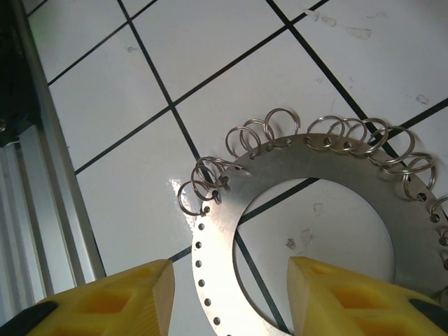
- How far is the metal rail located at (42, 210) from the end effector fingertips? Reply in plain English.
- The gap is 20.3 centimeters.
